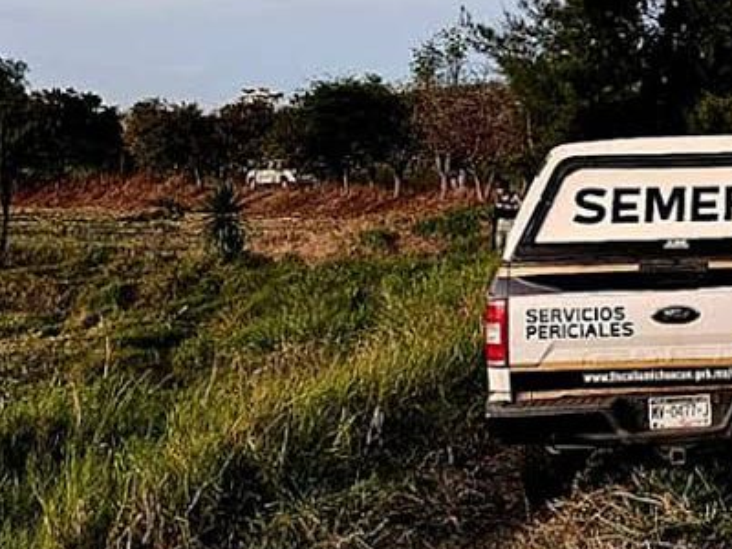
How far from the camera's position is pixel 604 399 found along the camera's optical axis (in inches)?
266

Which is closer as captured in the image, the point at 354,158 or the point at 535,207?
the point at 535,207

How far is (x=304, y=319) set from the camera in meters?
19.8

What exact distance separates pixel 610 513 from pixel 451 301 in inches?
297

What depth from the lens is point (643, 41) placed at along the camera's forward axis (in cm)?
2985

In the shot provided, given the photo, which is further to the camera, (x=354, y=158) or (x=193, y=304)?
(x=354, y=158)

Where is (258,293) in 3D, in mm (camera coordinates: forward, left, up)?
(26483, 1923, -346)

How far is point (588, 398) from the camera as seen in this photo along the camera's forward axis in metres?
6.77

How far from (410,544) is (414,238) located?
81.5 feet

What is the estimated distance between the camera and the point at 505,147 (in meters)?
39.3

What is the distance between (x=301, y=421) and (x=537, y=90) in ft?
75.1

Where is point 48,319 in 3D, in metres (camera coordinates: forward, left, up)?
(26.81, 5.73, -0.81)

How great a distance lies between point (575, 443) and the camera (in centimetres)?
687

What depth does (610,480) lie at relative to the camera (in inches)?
292

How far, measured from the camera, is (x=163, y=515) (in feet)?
20.2

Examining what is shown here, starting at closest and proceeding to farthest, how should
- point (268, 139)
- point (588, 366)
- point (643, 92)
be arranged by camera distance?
point (588, 366)
point (643, 92)
point (268, 139)

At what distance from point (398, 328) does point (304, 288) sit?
13228mm

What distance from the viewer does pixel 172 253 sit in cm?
3249

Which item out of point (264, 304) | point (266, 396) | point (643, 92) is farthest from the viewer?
point (643, 92)

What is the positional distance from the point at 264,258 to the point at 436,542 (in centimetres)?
2384

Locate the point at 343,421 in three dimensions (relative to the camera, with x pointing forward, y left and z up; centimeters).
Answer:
(783, 12, -79)

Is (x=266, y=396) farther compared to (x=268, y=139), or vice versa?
(x=268, y=139)

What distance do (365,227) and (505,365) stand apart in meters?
27.1
